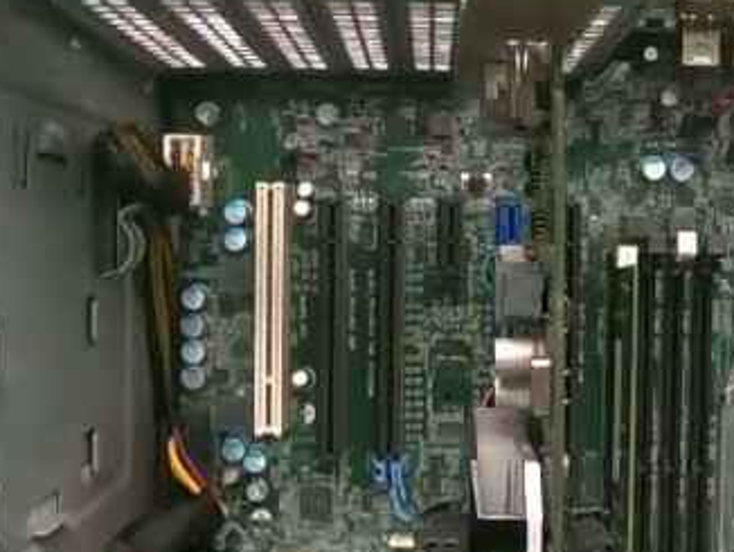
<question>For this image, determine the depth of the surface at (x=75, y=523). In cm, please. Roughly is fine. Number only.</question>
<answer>25</answer>
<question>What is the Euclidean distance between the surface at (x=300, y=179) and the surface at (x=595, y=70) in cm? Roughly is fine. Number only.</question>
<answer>11</answer>
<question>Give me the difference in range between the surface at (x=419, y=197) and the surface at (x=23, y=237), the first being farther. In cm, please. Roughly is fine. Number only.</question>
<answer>9</answer>
